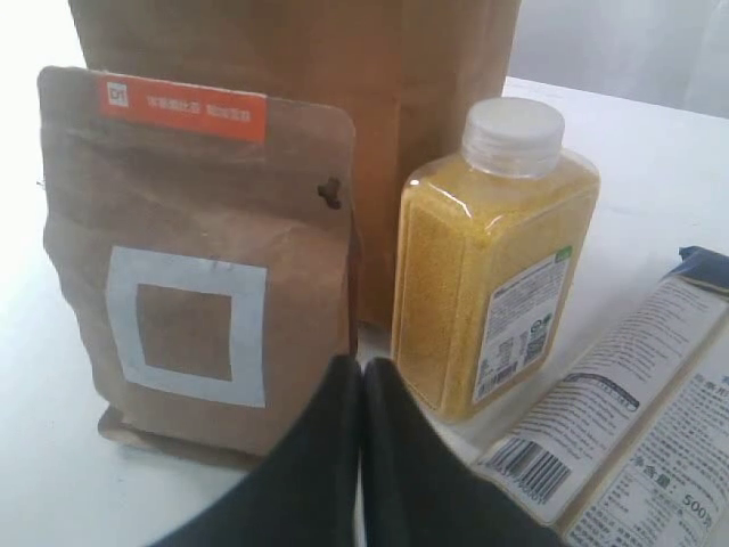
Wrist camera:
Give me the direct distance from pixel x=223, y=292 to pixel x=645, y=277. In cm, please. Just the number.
31.1

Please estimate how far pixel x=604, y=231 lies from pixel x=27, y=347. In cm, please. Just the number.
41.0

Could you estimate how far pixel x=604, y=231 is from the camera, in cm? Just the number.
44.3

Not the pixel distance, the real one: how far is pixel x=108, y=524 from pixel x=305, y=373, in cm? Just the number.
12.3

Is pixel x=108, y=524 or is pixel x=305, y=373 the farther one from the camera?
pixel x=108, y=524

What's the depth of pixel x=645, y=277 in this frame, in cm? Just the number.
39.8

